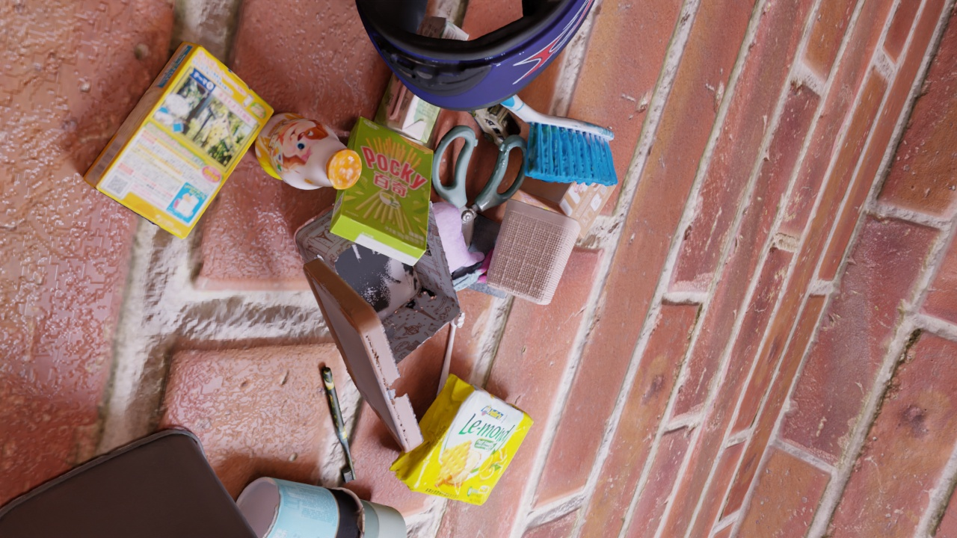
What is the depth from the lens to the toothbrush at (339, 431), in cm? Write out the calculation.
Opposite edges: (326, 365), (350, 481)
Actual span across the line of sight ≈ 14.3 cm
Span in pixels = √((350 - 326)² + (481 - 365)²) = 118 px
Focal length ≈ 690 px
Distance from the camera = focal length · actual span / span in pixels = 690 · 14.3 / 118 = 83.6 cm
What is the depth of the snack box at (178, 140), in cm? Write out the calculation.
Opposite edges: (232, 71), (132, 211)
Actual span across the line of sight ≈ 14.2 cm
Span in pixels = √((232 - 132)² + (211 - 71)²) = 172 px
Distance from the camera = focal length · actual span / span in pixels = 690 · 14.2 / 172 = 57.0 cm
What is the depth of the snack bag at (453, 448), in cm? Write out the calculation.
Opposite edges: (485, 390), (420, 493)
Actual span across the line of sight ≈ 17.2 cm
Span in pixels = √((485 - 420)² + (493 - 390)²) = 122 px
Distance from the camera = focal length · actual span / span in pixels = 690 · 17.2 / 122 = 97.3 cm
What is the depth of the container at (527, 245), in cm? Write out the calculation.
Opposite edges: (545, 209), (515, 296)
Actual span across the line of sight ≈ 11.6 cm
Span in pixels = √((545 - 515)² + (296 - 209)²) = 92 px
Distance from the camera = focal length · actual span / span in pixels = 690 · 11.6 / 92 = 87.0 cm
